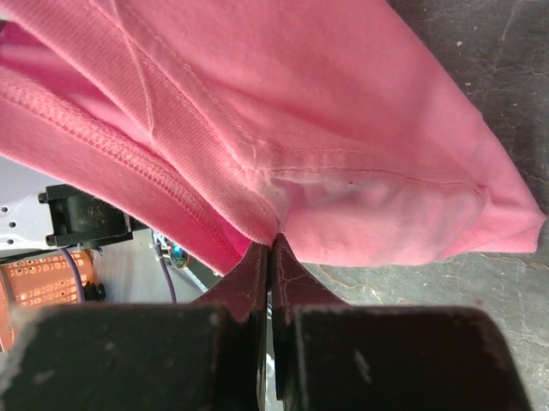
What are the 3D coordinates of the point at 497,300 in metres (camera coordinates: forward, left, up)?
(0.211, -0.142, -0.060)

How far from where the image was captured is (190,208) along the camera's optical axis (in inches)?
5.49

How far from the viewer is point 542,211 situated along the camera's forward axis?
18.9 centimetres

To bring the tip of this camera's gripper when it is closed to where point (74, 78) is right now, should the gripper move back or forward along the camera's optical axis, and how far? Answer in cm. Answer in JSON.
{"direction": "back", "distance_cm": 2.7}

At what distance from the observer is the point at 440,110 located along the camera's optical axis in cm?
18.6

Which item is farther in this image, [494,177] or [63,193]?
[63,193]

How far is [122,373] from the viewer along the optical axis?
30 mm

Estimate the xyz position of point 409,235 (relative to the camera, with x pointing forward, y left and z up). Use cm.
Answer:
(19.1, -7.7, -1.7)

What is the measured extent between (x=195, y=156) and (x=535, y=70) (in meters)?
0.193

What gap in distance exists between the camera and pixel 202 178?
12.6 centimetres

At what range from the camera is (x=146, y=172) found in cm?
13.1

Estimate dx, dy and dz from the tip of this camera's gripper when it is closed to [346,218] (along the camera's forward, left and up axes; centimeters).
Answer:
(2.5, -3.9, 1.0)

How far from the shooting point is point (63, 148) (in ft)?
0.395

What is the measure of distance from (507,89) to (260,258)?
18.4cm

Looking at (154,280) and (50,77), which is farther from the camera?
(154,280)

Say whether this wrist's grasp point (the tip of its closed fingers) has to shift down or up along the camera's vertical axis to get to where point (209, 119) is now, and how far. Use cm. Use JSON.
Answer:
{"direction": "up", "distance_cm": 4.9}

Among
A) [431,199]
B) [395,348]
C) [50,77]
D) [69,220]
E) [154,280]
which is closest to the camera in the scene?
[395,348]

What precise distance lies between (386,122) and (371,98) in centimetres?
1.5

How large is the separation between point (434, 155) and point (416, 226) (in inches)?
1.59

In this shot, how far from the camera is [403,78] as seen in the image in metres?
0.181

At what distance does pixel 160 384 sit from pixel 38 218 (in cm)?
39.8

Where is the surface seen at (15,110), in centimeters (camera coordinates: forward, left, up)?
(11.3, 8.9, 3.3)

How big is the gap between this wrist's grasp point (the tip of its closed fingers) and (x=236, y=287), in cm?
6.2

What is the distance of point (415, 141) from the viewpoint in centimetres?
18.0

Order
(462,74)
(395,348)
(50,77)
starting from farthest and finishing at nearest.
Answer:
1. (462,74)
2. (50,77)
3. (395,348)

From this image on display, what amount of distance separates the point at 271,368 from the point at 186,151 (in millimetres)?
79

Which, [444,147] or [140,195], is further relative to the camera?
[444,147]
